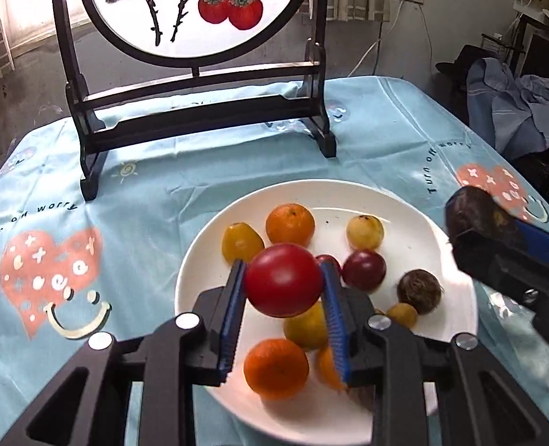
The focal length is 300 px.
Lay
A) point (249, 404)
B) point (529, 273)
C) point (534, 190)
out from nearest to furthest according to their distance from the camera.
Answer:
point (529, 273)
point (249, 404)
point (534, 190)

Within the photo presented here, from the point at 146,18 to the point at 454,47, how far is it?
131.3 centimetres

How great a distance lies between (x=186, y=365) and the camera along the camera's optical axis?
2.74 inches

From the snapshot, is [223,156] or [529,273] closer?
[529,273]

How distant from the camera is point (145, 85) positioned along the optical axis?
33.0 cm

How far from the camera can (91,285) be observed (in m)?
0.253

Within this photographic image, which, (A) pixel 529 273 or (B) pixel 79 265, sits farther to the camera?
(B) pixel 79 265

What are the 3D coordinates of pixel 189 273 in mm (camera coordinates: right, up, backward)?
(-71, -43, -237)

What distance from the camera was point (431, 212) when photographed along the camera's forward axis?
12.24 inches

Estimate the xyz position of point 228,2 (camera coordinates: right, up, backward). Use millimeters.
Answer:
(-57, 258, -273)

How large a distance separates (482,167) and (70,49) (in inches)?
23.76

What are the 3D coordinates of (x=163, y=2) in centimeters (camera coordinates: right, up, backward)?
(-13.9, 26.3, -26.4)

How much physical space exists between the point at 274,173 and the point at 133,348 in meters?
0.310

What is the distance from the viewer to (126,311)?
0.782 ft

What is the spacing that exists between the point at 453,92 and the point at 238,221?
3.823ft

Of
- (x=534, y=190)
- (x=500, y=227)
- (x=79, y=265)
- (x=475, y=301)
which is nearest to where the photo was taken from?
(x=500, y=227)

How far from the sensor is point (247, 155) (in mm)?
391

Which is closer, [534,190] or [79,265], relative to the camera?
[79,265]

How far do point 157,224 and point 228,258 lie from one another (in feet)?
0.352

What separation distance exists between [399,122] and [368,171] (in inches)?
6.21

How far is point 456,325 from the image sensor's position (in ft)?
0.684

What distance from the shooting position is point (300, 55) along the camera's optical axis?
93.4 centimetres

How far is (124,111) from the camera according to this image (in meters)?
0.474
